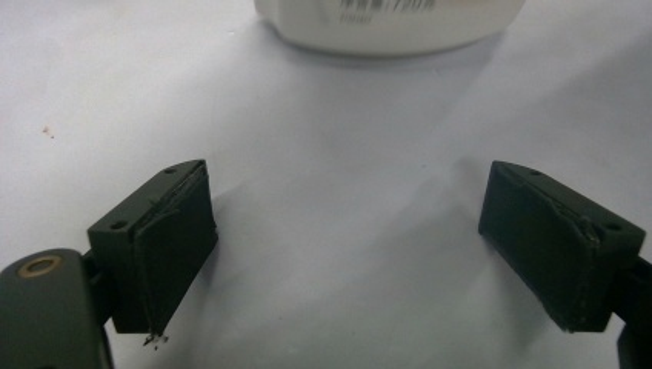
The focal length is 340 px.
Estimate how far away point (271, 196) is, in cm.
10.5
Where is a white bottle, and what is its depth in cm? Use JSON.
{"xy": [355, 26], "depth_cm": 12.4}
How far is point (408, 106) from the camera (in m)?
0.121
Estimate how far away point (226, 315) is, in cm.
9.0
